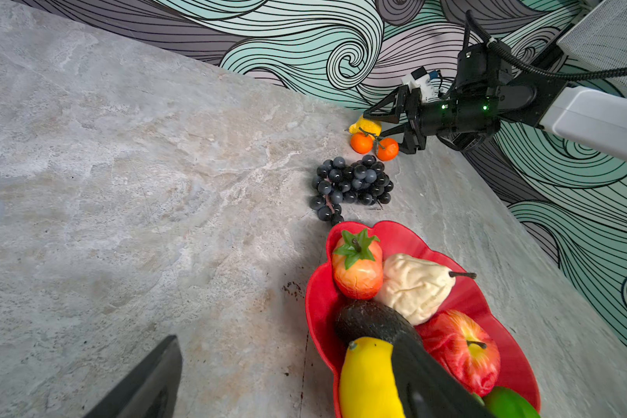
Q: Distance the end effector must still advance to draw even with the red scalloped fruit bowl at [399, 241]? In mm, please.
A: Roughly 210 millimetres.
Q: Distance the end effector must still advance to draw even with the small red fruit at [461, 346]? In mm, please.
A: Roughly 87 millimetres.
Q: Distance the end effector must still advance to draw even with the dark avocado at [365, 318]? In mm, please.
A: Roughly 102 millimetres.
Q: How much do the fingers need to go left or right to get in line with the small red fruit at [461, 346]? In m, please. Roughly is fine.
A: 0.16 metres right, approximately.
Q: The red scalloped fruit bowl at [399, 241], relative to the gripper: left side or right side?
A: Going by the photo, right.
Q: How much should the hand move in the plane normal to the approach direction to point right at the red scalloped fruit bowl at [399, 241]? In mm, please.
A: The gripper should go 144 millimetres right and 115 millimetres down.
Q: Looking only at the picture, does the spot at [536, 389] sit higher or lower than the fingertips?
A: The spot at [536, 389] is lower in the picture.
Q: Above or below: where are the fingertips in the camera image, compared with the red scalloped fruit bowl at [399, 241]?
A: In the camera image, the fingertips are below the red scalloped fruit bowl at [399, 241].
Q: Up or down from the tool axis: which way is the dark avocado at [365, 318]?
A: To aim directly at the dark avocado at [365, 318], the end effector must shift, in its own frame, down.
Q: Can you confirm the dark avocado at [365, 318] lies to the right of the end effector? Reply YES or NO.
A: YES
